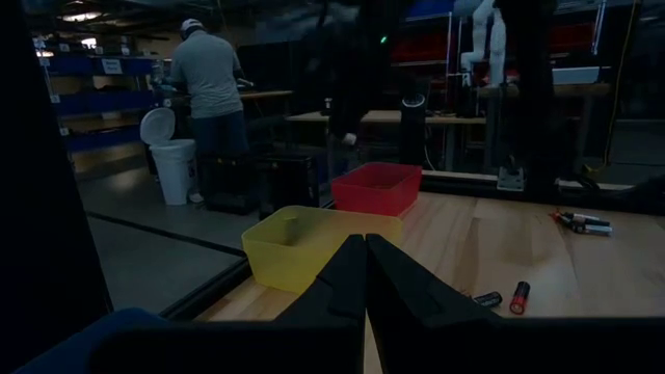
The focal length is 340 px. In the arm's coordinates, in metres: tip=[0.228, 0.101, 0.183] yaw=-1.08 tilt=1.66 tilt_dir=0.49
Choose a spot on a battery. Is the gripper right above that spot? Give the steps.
Battery: at (517, 304)
Going straight down, the gripper lands: below the picture
Error right in the picture ≈ 0.183 m
Error up in the picture ≈ 0.220 m
Picture right, in the arm's axes = (cos(yaw), sin(yaw)) = (cos(-1.08), sin(-1.08)) = (0.471, -0.882)
Picture up, in the arm's axes = (-sin(yaw), cos(yaw)) = (0.882, 0.471)
Move = error right · picture right + error up · picture up = 0.183 · (0.471, -0.882) + 0.220 · (0.882, 0.471) = (0.280, -0.058) m
Goal = tip + move = (0.228, 0.101) + (0.280, -0.058) = (0.508, 0.043) m
Distance to move = √(0.280² + (-0.058)²) = 0.286 m
Lined up (within 0.02 m)? 0.286 ≥ 0.02, so no
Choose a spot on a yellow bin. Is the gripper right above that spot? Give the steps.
Yellow bin: at (315, 229)
Going straight down, the gripper lands: below the picture
Error right in the picture ≈ -0.045 m
Error up in the picture ≈ 0.361 m
Picture right, in the arm's axes = (cos(yaw), sin(yaw)) = (cos(-1.08), sin(-1.08)) = (0.471, -0.882)
Picture up, in the arm's axes = (-sin(yaw), cos(yaw)) = (0.882, 0.471)
Move = error right · picture right + error up · picture up = -0.045 · (0.471, -0.882) + 0.361 · (0.882, 0.471) = (0.297, 0.210) m
Goal = tip + move = (0.228, 0.101) + (0.297, 0.210) = (0.525, 0.311) m
Distance to move = √(0.297² + 0.210²) = 0.364 m
Lined up (within 0.02 m)? 0.364 ≥ 0.02, so no
